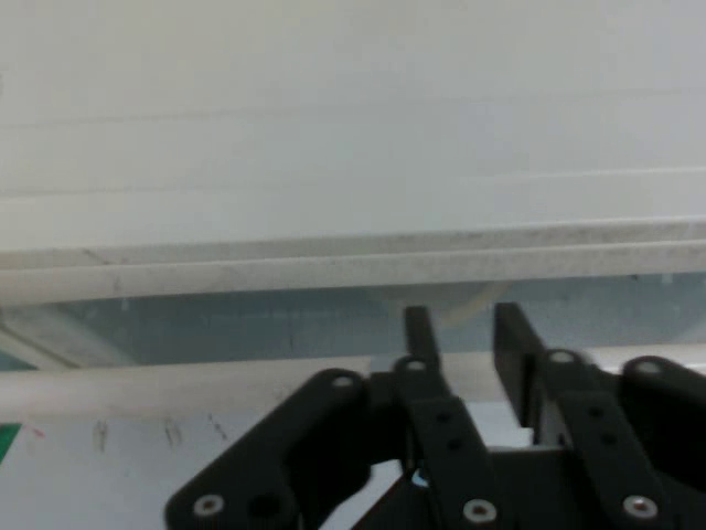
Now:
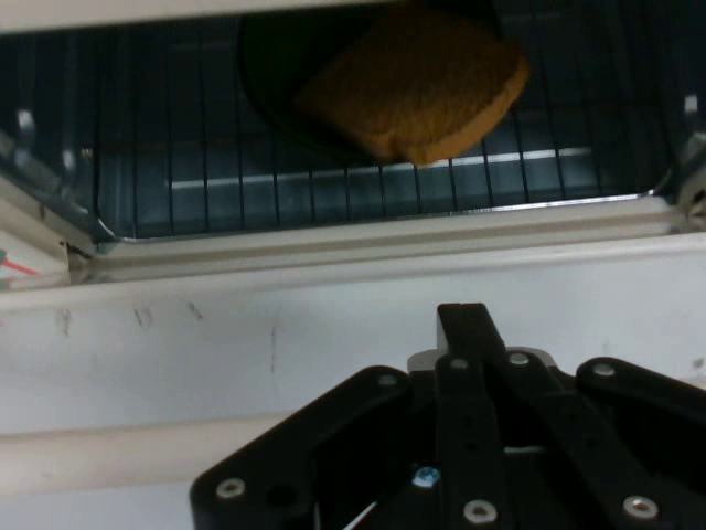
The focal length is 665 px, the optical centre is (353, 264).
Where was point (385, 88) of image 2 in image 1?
hidden
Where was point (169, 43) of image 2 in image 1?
hidden
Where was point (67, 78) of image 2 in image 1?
hidden
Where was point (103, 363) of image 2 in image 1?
[134, 478]
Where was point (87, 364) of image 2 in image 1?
[120, 479]
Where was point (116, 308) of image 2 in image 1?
[149, 426]
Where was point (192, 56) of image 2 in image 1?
hidden
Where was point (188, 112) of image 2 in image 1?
hidden
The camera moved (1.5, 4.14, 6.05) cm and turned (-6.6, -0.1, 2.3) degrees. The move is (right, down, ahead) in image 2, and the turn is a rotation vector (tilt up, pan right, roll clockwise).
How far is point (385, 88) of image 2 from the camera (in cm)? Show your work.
Same point in image 1: hidden, so can't triangulate
Estimated depth ≈ 38.9 cm
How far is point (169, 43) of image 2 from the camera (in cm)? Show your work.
Same point in image 1: hidden, so can't triangulate
Estimated depth ≈ 52.5 cm
